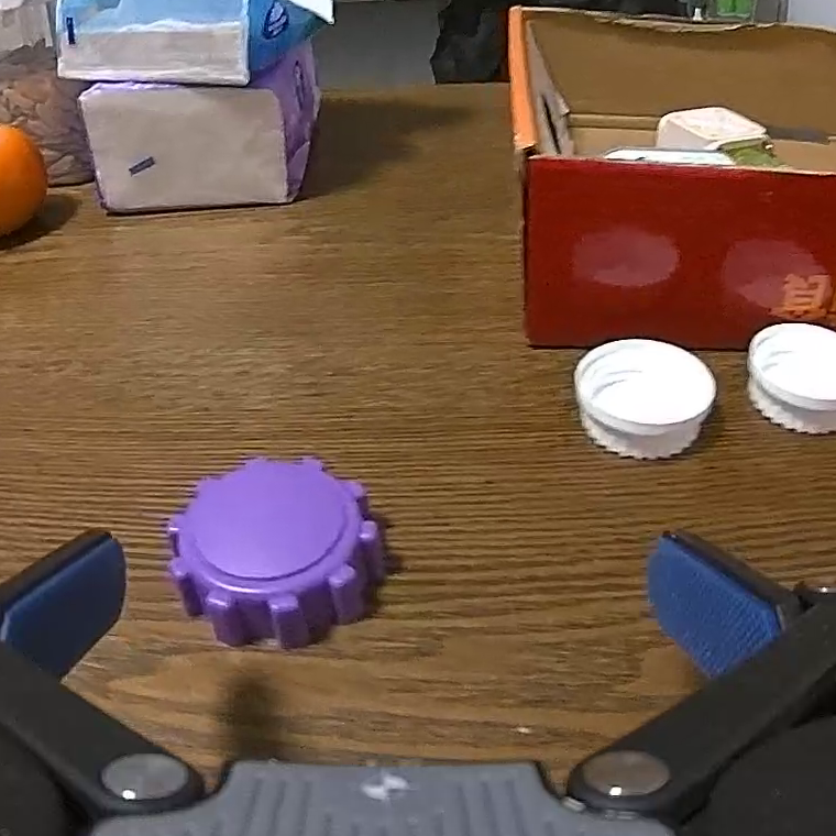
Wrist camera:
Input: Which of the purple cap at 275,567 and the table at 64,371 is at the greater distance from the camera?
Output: table
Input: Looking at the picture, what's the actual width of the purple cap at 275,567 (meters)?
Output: 0.051
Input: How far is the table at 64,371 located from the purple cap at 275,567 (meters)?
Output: 0.145
